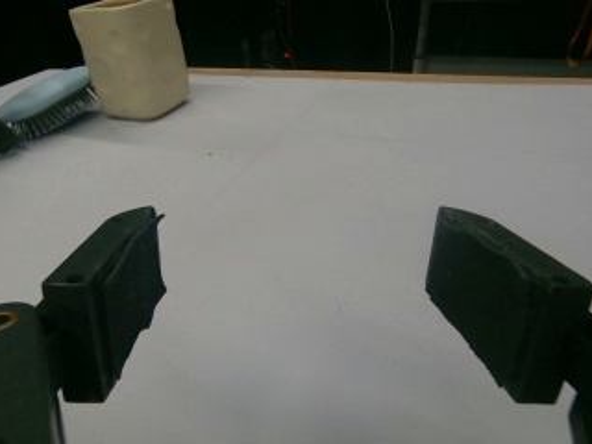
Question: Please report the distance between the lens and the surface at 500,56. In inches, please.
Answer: Approx. 59.4 in.

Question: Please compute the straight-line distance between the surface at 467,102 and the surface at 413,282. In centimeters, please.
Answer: Approx. 24.9 cm.

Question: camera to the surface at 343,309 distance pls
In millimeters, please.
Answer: Approx. 186 mm.

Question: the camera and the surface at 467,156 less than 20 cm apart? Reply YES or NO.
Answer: NO.

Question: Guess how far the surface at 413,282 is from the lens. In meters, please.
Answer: Approx. 0.199 m.

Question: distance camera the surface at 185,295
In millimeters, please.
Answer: Approx. 198 mm.

